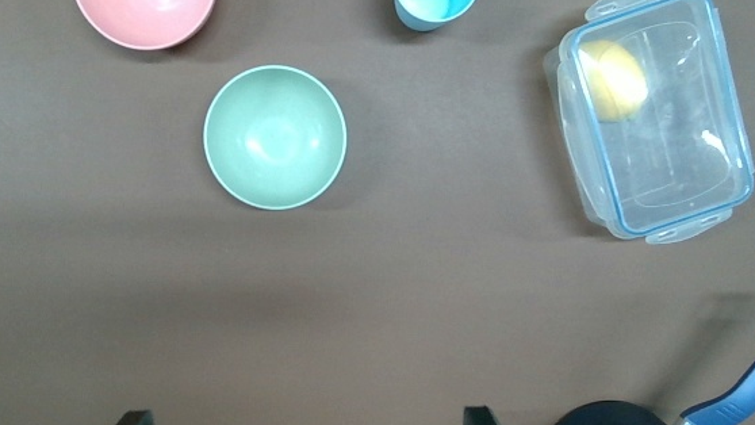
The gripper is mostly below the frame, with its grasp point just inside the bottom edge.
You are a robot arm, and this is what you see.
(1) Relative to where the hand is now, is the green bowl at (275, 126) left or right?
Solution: Left.
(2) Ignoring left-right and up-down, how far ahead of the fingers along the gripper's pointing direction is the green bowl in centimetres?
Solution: The green bowl: 39.2 centimeters.
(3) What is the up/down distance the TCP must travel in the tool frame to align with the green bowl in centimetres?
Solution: That's 11.6 centimeters up, gripper frame.
